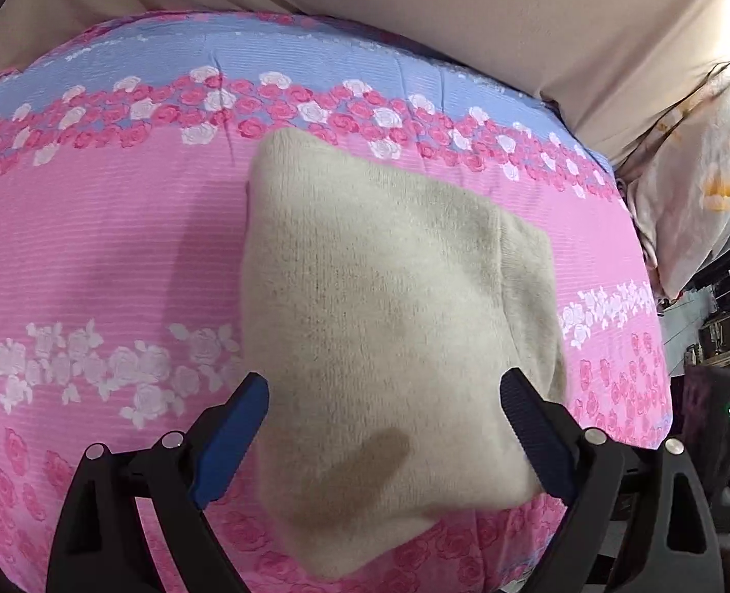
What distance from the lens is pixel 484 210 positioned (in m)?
0.219

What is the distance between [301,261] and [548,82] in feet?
1.934

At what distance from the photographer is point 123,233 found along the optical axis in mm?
193

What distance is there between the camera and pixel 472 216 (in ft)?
0.712

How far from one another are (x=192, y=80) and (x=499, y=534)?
564 mm

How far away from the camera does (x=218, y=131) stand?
0.250 m

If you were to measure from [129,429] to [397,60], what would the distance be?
1.723 feet

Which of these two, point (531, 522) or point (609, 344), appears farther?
point (609, 344)

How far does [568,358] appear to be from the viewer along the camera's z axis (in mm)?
290

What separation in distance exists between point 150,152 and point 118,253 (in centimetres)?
10.5

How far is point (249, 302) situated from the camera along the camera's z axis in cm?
16.3

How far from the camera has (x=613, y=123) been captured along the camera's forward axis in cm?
43.1

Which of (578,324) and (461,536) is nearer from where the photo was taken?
(461,536)

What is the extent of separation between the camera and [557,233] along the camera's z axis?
359 millimetres

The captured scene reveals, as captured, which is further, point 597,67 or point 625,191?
point 625,191

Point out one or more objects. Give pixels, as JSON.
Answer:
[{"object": "floral pillow", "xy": [702, 192]}, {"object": "pink rose-patterned bedsheet", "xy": [101, 269]}, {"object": "folded beige knit garment", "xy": [384, 320]}]

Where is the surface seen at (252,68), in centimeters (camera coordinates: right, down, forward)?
(-13.8, -26.7, 28.5)

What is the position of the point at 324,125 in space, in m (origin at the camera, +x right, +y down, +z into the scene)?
(-0.044, -0.176, 0.291)
